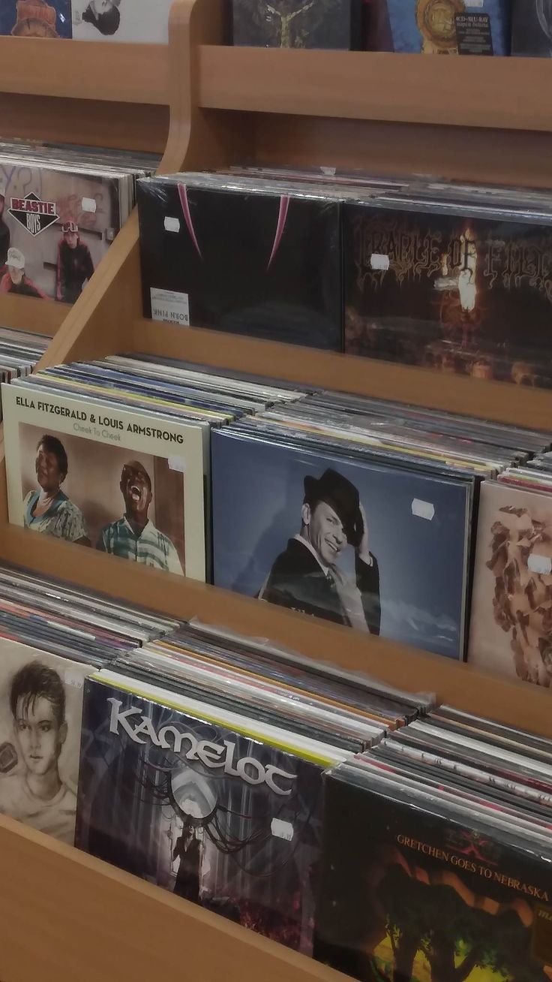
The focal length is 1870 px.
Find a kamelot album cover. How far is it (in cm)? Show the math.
Pixel: (202, 805)
Opposite edges: (85, 707), (313, 898)
Apparent size = √((313 − 85)² + (898 − 707)²) = 297 px
Physical size ≈ 33.0 cm
Distance = focal length × physical size ÷ apparent size = 1870 × 33.0 ÷ 297 = 207.8 cm
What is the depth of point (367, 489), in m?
2.107
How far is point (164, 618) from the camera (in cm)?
229.4
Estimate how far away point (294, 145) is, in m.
2.612
